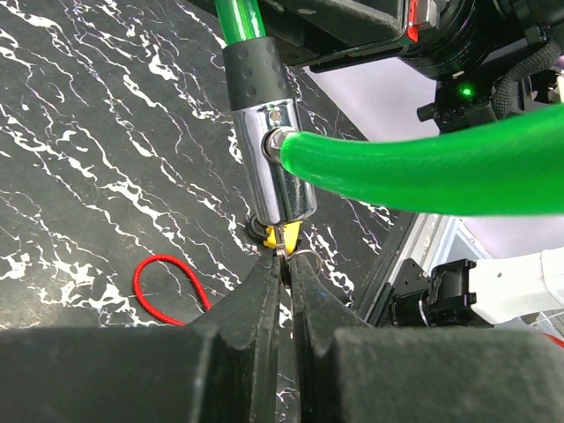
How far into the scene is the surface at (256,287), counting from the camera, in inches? 4.1 inches
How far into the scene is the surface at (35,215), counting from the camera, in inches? 14.6 inches
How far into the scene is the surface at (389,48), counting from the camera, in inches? 5.9 inches
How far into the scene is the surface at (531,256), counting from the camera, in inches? 15.7 inches
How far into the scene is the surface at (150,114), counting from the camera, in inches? 18.9 inches
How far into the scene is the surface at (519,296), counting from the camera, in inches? 15.6 inches
